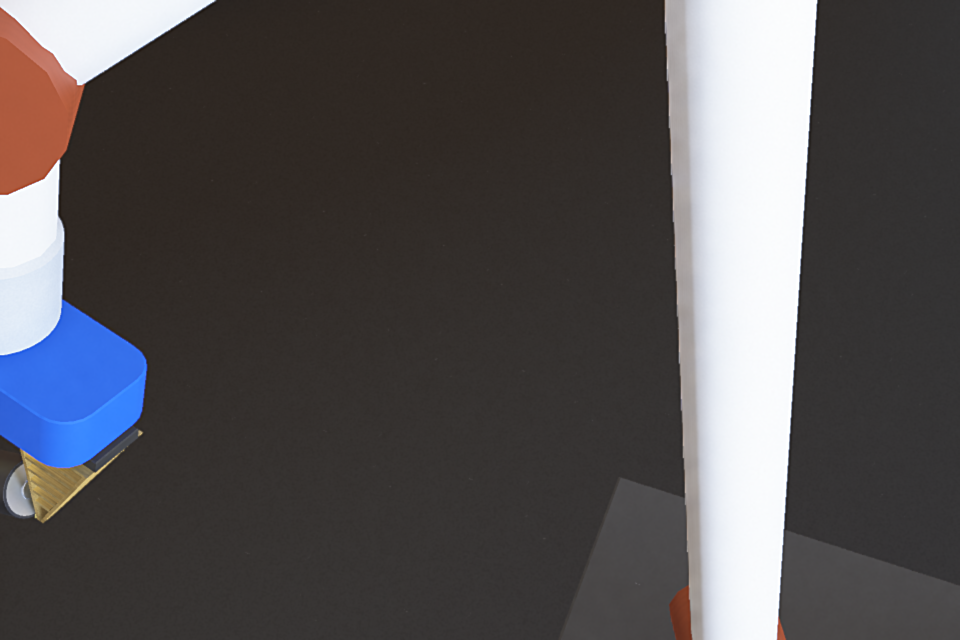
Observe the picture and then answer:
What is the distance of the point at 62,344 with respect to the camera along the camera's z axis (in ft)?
1.399

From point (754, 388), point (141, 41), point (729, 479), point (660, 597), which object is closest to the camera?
point (141, 41)

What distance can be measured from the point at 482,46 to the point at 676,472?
1361 mm

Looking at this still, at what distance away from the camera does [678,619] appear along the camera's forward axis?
670 millimetres

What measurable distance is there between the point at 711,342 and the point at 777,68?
0.128 metres

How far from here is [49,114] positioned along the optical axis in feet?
1.094

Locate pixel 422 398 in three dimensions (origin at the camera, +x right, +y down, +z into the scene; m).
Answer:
(-0.100, 0.137, 1.976)

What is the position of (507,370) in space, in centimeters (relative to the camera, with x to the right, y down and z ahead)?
(4.9, 9.0, 203.2)

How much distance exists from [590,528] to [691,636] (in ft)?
3.776

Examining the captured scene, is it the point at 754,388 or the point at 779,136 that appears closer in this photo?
the point at 779,136

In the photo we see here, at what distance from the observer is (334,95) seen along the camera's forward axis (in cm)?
263.9

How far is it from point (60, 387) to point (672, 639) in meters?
0.523

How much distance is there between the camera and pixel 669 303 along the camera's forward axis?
2.175m

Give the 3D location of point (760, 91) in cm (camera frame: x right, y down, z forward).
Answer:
(8.9, -7.3, 36.2)

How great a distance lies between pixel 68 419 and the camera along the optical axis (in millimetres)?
403

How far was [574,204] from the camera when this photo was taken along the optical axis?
2382mm

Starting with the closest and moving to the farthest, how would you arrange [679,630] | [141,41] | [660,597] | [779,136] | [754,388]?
[141,41] → [779,136] → [754,388] → [679,630] → [660,597]

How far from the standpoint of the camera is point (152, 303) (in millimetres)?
2118

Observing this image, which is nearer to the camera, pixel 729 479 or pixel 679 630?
pixel 729 479

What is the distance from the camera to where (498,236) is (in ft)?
7.538

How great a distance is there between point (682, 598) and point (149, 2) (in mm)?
481

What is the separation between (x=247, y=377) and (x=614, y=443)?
649mm
